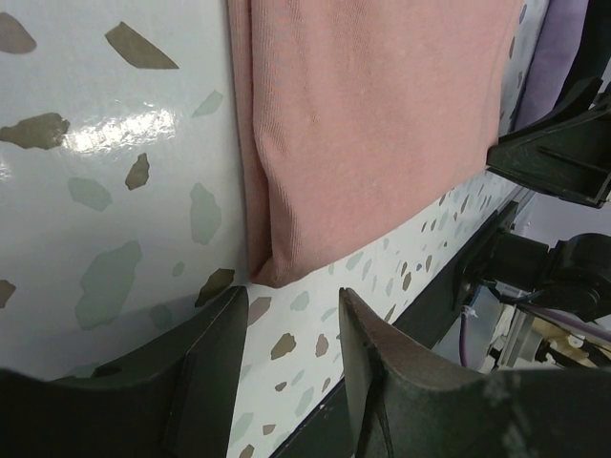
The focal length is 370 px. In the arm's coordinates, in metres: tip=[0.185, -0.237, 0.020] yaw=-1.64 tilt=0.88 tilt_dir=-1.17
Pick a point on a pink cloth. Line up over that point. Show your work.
Pink cloth: pixel (369, 97)
Going straight down, the gripper lands at: (283, 288)
Offset right in the image ≈ 0.050 m
Offset up in the image ≈ 0.069 m
Image right, in the arm's axes = (cos(yaw), sin(yaw)) = (cos(-1.64), sin(-1.64)) = (-0.069, -0.998)
Image up, in the arm's axes = (-sin(yaw), cos(yaw)) = (0.998, -0.069)
Move = offset right × image right + offset up × image up = 0.050 × (-0.069, -0.998) + 0.069 × (0.998, -0.069) = (0.065, -0.055) m
Goal = tip + move = (0.185, -0.237) + (0.065, -0.055) = (0.250, -0.292) m
Length of the move = √(0.065² + (-0.055)²) = 0.085 m
Lined up before the move (within 0.02 m)? 0.085 ≥ 0.02, so no
